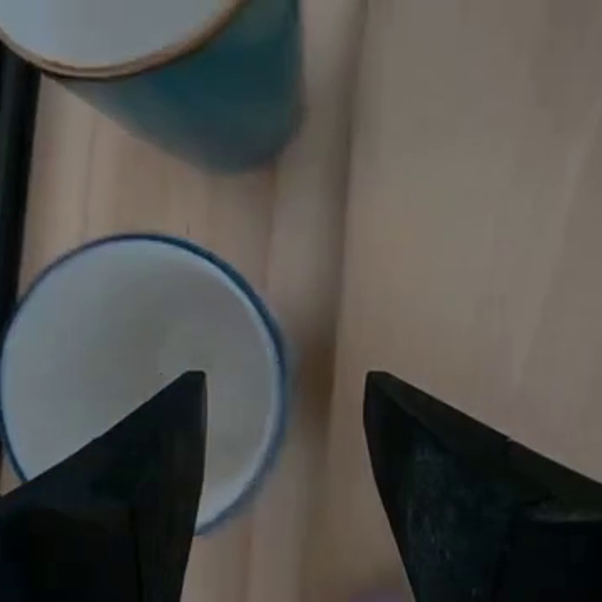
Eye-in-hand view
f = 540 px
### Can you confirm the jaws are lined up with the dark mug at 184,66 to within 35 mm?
no

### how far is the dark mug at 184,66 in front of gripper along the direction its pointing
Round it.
approx. 0.04 m

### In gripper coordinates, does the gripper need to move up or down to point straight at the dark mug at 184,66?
up

